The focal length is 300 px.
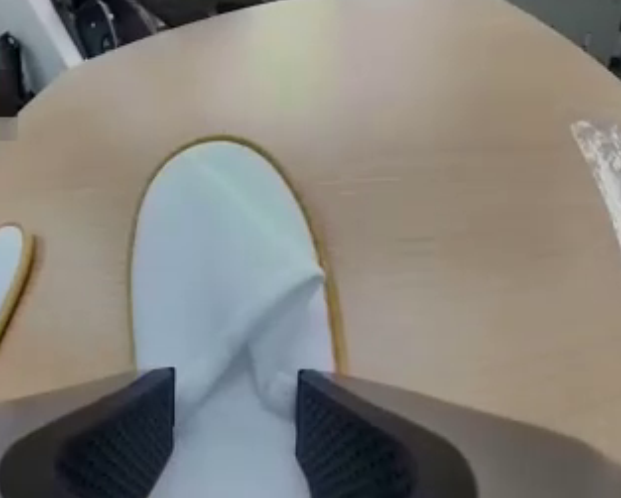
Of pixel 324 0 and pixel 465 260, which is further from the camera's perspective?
pixel 324 0

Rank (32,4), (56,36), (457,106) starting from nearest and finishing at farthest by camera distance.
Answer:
(457,106)
(32,4)
(56,36)

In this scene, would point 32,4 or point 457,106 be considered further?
point 32,4

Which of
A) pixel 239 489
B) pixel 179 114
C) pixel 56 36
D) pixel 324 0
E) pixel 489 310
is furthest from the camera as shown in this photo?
pixel 56 36

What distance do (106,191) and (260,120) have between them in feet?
0.448

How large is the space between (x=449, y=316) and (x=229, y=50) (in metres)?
0.390

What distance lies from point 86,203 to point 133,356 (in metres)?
0.149

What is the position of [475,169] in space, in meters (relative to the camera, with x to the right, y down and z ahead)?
(0.095, -0.043, 0.161)

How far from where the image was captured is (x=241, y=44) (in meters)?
0.337

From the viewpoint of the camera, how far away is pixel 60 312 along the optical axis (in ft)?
0.437

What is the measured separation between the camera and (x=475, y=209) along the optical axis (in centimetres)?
14.6

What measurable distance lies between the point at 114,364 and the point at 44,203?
7.71 inches

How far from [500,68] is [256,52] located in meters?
0.261

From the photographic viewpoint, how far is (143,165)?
0.667 feet

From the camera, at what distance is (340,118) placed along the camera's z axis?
0.203 m

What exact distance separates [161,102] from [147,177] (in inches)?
5.44

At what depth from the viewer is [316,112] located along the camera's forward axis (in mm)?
212

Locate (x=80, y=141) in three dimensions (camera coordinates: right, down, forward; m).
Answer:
(-0.254, -0.119, 0.254)

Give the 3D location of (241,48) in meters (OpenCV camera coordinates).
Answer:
(-0.080, -0.260, 0.327)

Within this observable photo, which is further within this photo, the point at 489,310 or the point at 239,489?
the point at 489,310

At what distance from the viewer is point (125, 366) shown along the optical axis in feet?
0.366

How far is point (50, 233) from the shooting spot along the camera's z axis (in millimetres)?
173

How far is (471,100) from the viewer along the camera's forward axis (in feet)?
0.661
